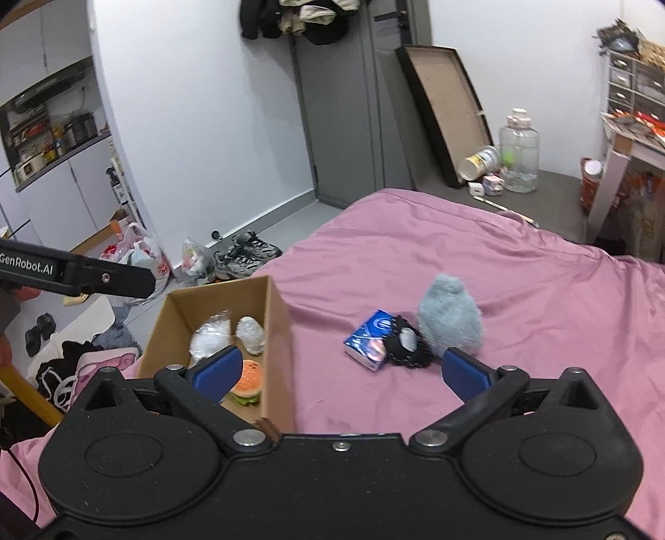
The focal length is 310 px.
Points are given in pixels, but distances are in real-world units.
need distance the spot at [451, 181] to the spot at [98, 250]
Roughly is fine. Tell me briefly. Close to 93 inches.
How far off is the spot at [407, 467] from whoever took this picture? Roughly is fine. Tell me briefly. Maybe 2 inches.
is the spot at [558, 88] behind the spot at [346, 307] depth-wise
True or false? true
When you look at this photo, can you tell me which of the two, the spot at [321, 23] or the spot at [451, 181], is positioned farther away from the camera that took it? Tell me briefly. The spot at [321, 23] is more distant.
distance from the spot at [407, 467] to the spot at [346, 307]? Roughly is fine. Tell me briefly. approx 16 inches
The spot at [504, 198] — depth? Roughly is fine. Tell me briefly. 28 inches or so.
